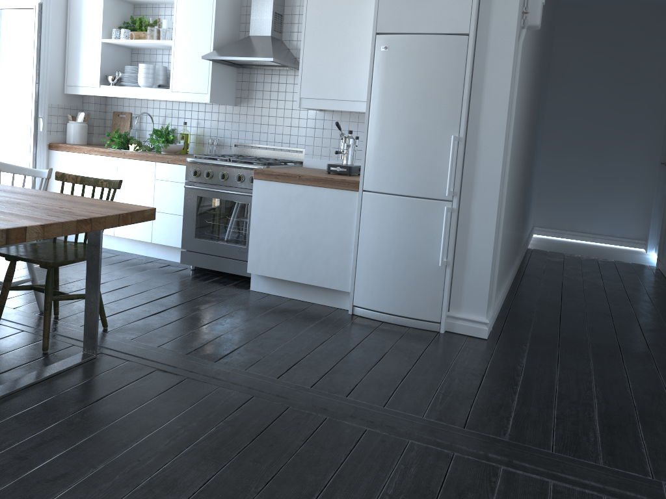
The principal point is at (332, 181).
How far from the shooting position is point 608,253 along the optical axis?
7.01 m

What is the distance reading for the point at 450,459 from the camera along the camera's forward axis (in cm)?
211

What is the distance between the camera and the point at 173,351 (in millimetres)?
2893

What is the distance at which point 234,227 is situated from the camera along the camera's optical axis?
14.0 feet

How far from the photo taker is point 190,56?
467 centimetres

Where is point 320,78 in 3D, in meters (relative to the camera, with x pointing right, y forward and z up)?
(-0.09, 4.09, 0.74)

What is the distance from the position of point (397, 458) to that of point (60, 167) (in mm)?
4174

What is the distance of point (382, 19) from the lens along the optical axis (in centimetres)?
357

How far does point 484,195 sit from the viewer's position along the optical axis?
11.3 ft

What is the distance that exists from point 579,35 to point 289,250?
18.6 feet

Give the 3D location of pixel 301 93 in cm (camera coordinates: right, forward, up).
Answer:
(-23, 415, 64)

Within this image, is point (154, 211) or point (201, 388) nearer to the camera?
point (201, 388)

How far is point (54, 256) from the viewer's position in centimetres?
286

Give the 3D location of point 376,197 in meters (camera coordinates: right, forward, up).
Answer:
(0.28, 3.62, -0.10)

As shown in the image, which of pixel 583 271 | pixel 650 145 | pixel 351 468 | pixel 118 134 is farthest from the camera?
pixel 650 145

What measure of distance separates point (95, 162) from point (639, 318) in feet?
14.8

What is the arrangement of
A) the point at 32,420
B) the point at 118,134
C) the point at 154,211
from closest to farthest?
1. the point at 32,420
2. the point at 154,211
3. the point at 118,134

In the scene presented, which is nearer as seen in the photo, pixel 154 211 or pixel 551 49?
pixel 154 211

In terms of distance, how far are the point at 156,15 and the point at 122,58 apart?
0.50m

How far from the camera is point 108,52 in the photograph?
512 cm

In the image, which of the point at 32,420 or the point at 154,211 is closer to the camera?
the point at 32,420

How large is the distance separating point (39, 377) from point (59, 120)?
131 inches

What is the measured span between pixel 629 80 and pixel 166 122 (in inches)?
229
